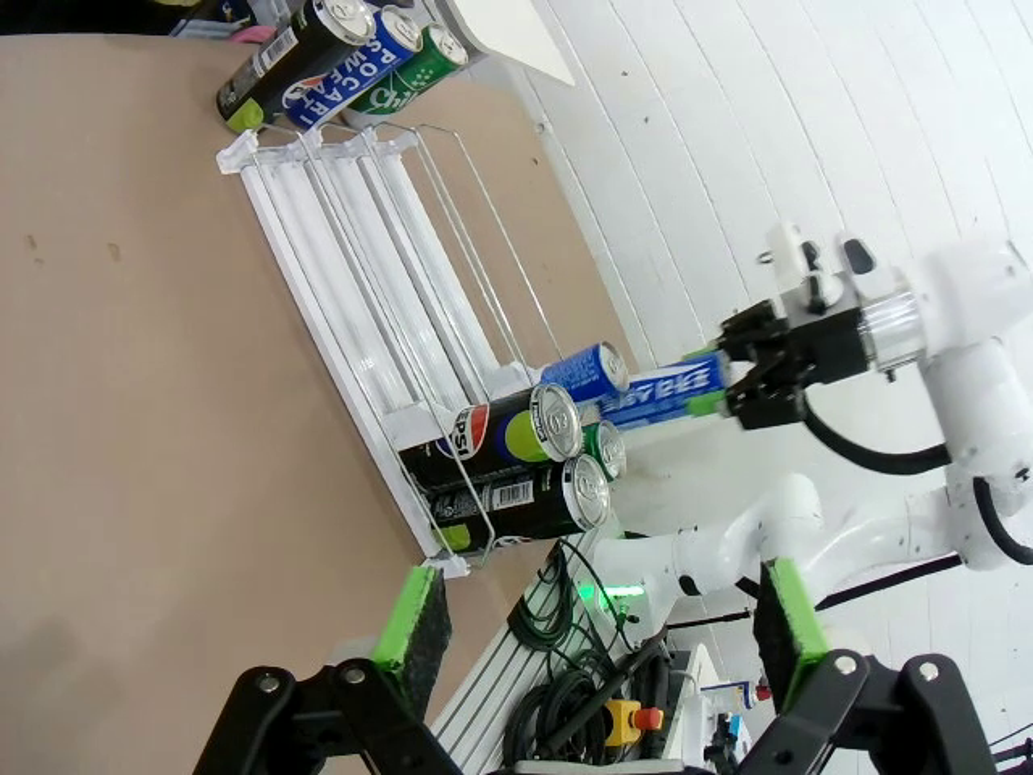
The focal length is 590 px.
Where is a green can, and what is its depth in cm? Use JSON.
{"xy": [443, 55], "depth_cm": 45.6}
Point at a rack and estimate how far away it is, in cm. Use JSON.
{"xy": [367, 259], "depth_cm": 47.0}
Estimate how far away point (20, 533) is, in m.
0.21
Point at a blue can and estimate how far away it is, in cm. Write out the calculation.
Position in the image: (593, 372)
Opposite edges: (574, 354), (594, 398)
Size in pixels = sqrt((594 - 574)^2 + (398 - 354)^2) = 48 px
Actual size: about 4.4 cm
Depth = focal length * actual size / size in pixels = 590 * 4.4 / 48 = 54.1 cm
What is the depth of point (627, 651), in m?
0.98
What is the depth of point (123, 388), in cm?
28.6
